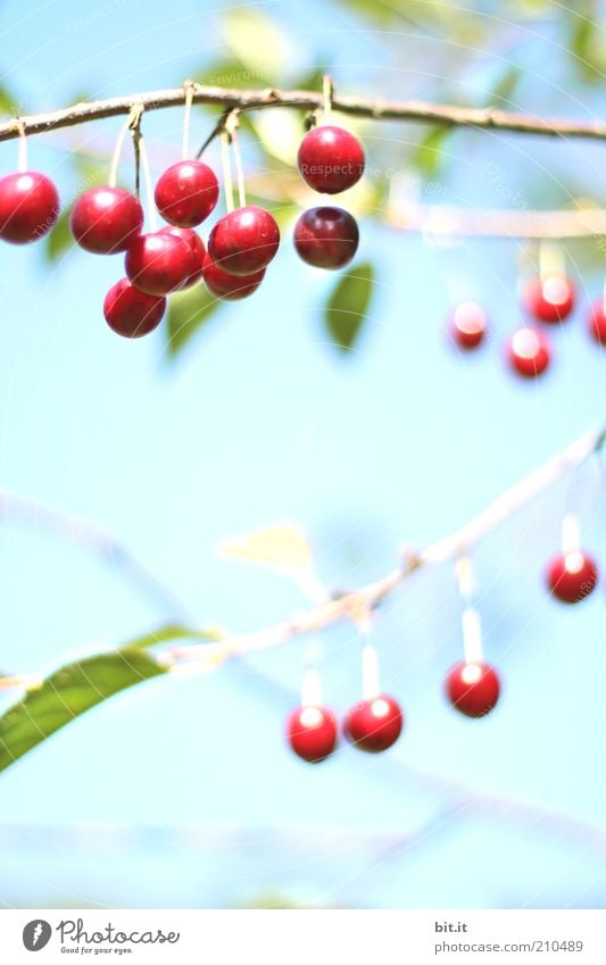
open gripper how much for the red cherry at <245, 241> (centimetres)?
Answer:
Around 1.3 cm, I'd say.
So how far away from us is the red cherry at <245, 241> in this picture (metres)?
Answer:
Close to 0.318 m.
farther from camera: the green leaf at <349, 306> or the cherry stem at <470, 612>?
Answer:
Probably the green leaf.
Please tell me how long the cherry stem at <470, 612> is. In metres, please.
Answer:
0.023 m end to end.
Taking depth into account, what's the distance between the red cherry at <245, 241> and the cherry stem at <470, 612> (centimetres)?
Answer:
Looks like 10.6 cm.
